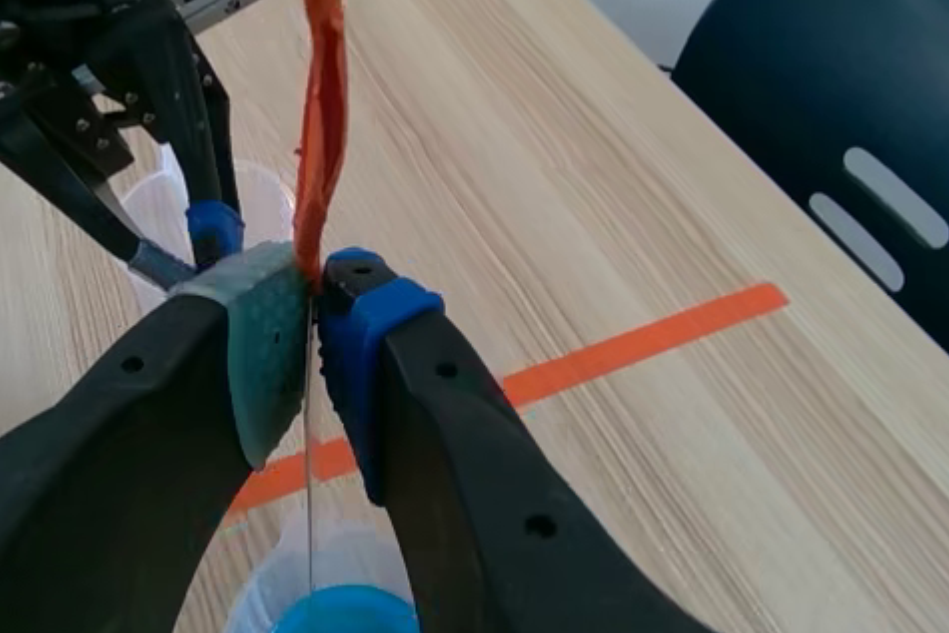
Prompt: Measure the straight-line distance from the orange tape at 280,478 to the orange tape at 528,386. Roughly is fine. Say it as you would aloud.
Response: fifteen centimetres

